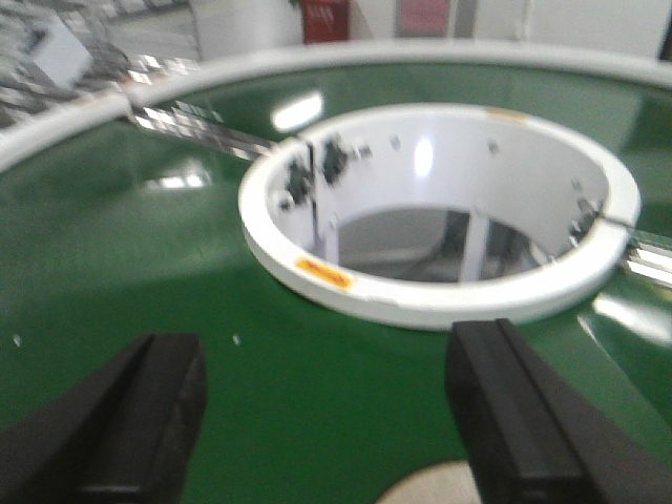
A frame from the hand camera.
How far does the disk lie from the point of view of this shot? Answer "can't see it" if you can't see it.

Approximately 0.402 m.

